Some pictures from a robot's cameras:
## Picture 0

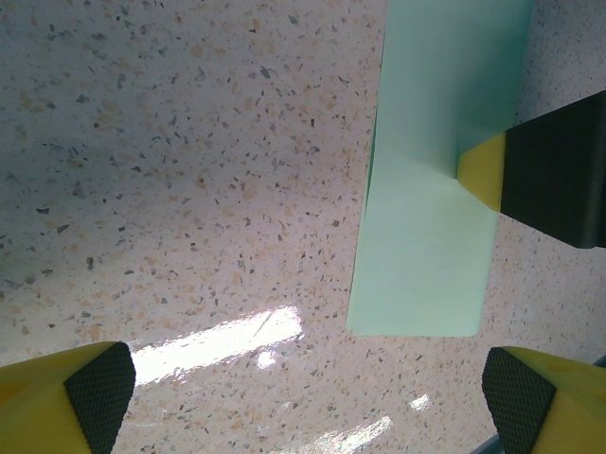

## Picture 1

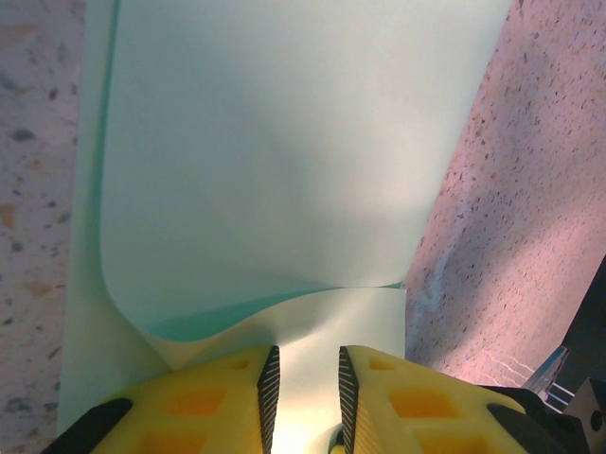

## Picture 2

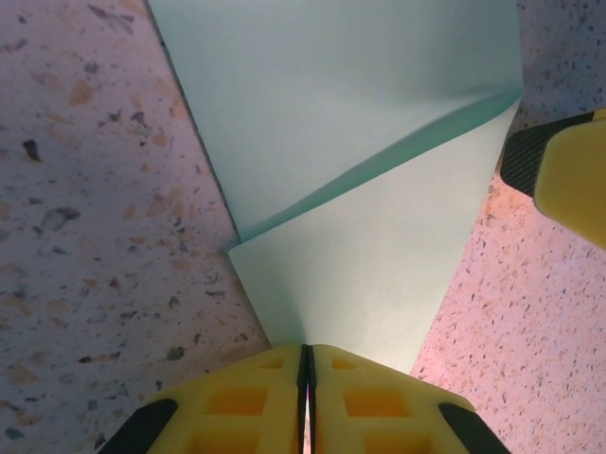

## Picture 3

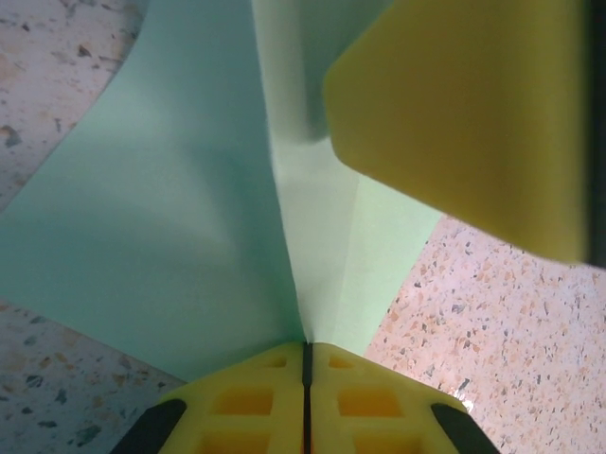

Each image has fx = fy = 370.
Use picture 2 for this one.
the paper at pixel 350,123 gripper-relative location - right: 0.4 in; up: 2.1 in; forward: 0.9 in
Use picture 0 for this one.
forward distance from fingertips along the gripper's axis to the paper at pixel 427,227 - 4.9 in
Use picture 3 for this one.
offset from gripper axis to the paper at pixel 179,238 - left: 1.1 in; up: 1.4 in
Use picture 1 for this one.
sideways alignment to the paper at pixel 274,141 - left: 0.3 in
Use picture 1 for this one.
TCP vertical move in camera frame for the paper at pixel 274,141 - up
